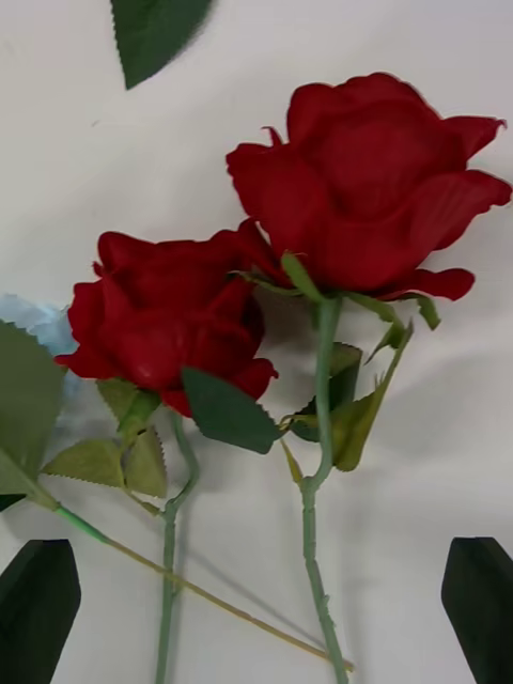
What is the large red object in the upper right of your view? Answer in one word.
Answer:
Rose
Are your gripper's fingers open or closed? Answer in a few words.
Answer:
Open, spread wide apart
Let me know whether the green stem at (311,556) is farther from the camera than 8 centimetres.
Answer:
Yes.
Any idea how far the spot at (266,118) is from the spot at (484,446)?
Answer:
16.8 centimetres.
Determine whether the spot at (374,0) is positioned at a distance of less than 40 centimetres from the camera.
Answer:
Yes.
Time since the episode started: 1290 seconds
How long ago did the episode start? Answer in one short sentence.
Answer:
The episode started 1290 seconds ago.
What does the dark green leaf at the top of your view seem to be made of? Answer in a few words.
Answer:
Fabric or plastic
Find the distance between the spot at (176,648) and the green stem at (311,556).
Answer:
12.6 centimetres.
